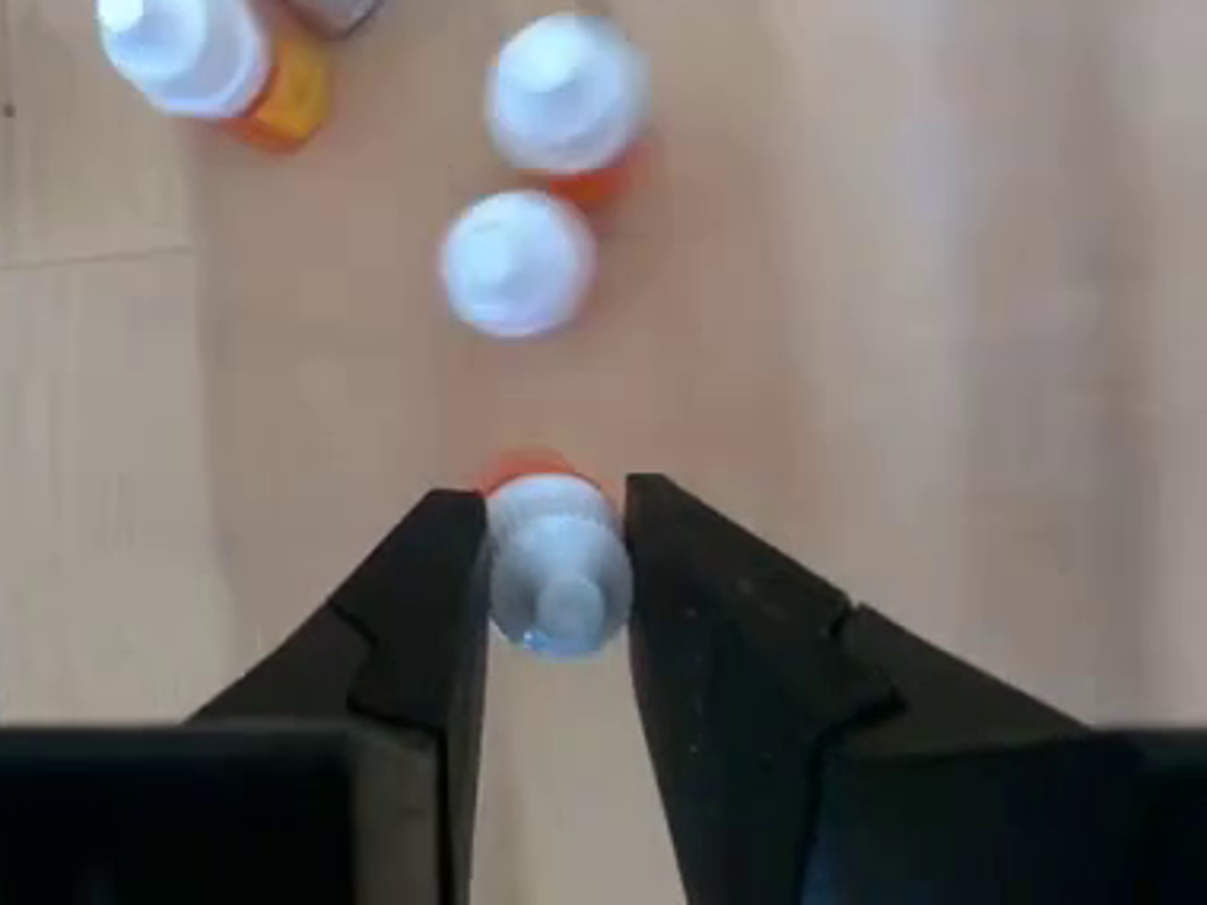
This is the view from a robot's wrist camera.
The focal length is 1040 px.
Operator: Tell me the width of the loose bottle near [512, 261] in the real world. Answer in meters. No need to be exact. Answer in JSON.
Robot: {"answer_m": 0.02}
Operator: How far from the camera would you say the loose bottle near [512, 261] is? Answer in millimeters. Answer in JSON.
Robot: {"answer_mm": 118}
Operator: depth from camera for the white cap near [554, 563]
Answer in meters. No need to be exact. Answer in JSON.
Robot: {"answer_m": 0.09}
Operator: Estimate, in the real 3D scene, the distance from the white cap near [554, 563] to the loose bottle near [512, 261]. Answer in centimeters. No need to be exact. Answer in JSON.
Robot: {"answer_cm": 4}
